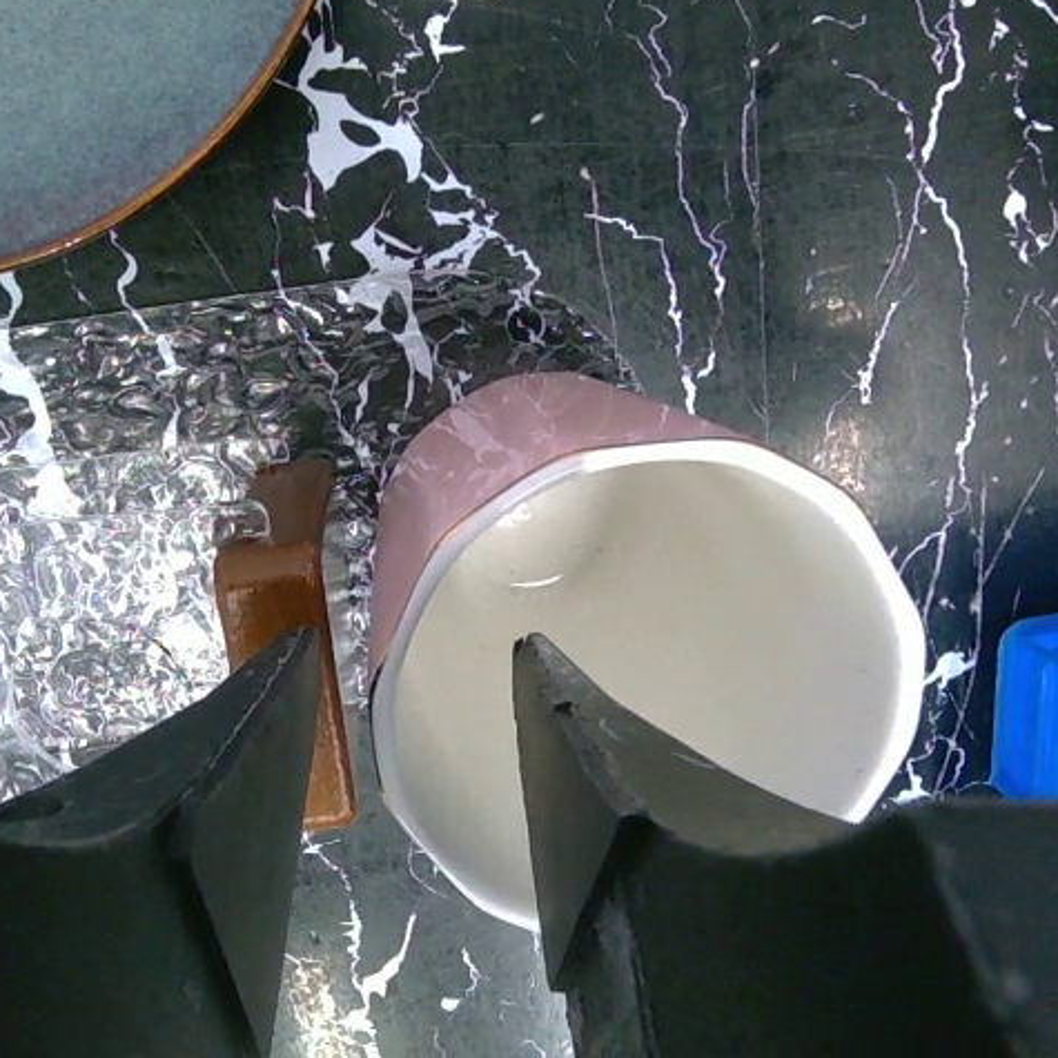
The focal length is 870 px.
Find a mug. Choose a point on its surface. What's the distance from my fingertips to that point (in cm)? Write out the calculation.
Where the fingertips would meet: at (413, 644), depth ~ 14.9 cm
Mug: at (635, 540), depth ~ 21.9 cm
Ahead = object depth - fingertip depth = 21.9 - 14.9 = 7.0 cm
Right of the fingertips ~ 5.5 cm
Down from the fingertips ~ -1.7 cm
Straight-line distance = sqrt(ahead**2 + right**2 + down**2) = sqrt(7.0**2 + 5.5**2 + (-1.7)**2) = 9.1 cm
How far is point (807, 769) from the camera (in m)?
0.141
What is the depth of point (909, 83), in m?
0.213
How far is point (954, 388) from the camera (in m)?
0.237
